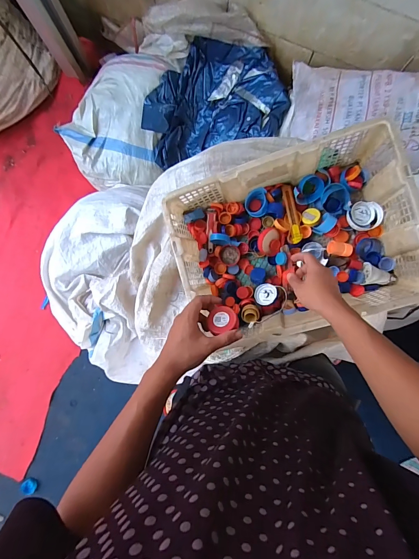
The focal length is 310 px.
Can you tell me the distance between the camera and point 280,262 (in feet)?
2.42

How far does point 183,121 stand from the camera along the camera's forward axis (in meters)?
1.23

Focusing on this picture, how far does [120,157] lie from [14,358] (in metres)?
1.07

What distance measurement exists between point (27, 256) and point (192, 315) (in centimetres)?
135.6

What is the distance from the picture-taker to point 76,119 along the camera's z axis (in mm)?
1192

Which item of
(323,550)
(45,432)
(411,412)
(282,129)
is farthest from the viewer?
(45,432)

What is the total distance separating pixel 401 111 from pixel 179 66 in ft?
2.74

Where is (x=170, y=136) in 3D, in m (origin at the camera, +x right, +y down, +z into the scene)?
(-0.155, -0.563, 1.204)

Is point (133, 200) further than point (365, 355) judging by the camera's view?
Yes

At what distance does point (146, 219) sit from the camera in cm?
79.2

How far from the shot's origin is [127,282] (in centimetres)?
90.4

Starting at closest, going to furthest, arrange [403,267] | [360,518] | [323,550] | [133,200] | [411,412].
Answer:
[323,550] < [360,518] < [411,412] < [403,267] < [133,200]

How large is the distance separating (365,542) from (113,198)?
96.7 centimetres

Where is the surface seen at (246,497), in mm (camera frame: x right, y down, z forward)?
(34, 195, 272)

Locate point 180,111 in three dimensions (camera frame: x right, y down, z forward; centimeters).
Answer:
(-11.5, -66.2, 120.7)

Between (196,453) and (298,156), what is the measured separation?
22.17 inches

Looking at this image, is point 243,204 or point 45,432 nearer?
point 243,204

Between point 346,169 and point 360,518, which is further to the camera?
point 346,169

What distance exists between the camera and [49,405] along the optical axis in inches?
55.18

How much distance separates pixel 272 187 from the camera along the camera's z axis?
75.3 centimetres

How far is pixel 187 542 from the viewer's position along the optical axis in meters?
0.22

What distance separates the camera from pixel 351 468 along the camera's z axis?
11.22 inches

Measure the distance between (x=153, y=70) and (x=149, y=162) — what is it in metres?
0.33
